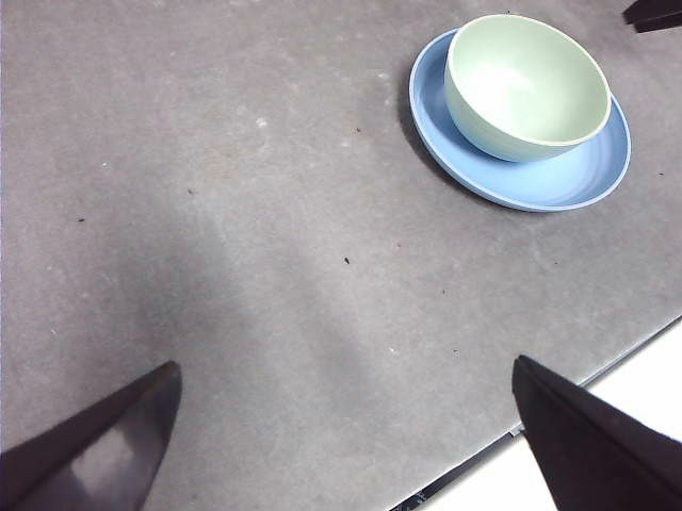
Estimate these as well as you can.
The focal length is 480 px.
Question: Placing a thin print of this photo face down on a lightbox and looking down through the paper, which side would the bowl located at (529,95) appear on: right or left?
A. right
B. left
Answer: B.

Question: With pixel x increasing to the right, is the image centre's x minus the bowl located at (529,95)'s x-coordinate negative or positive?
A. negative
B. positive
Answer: A.

